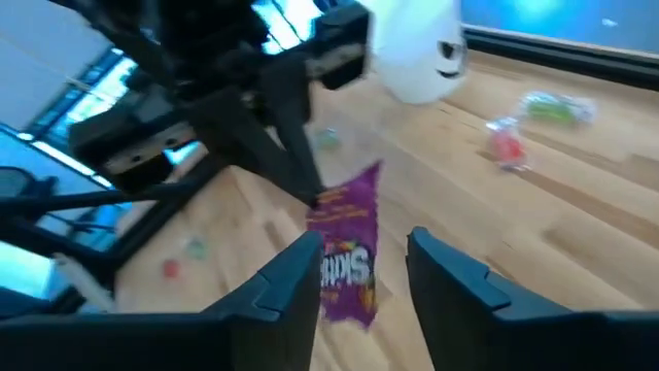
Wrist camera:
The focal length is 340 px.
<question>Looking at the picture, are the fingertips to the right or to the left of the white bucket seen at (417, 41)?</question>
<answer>Left</answer>
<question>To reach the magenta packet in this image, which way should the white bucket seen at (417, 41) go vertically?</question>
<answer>Down</answer>
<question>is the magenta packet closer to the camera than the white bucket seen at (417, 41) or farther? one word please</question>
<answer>Closer</answer>
